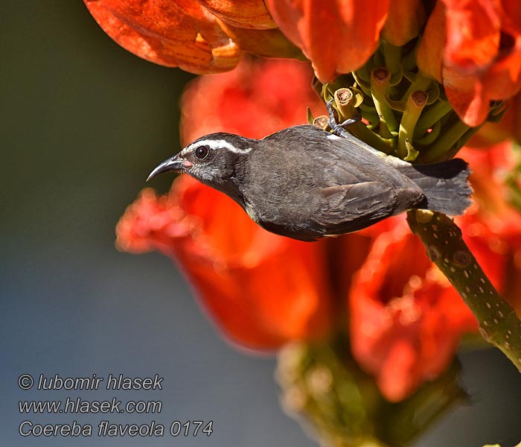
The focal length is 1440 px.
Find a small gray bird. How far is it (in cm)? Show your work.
Location: (319, 179)
Opposite edges: (158, 166), (471, 193)
Size in pixels = √((471 - 158)² + (193 - 166)²) = 314 px
Actual size ≈ 9.4 cm
Depth = focal length · actual size / size in pixels = 1440 · 9.4 / 314 = 43.1 cm
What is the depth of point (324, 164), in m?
0.431
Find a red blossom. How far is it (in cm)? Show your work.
Location: (234, 264)
Opposite edges: (137, 200), (329, 328)
Size in pixels = √((329 - 137)² + (328 - 200)²) = 231 px
Actual size ≈ 9.1 cm
Depth = focal length · actual size / size in pixels = 1440 · 9.1 / 231 = 56.7 cm
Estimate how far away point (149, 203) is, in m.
0.568
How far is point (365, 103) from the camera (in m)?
0.409
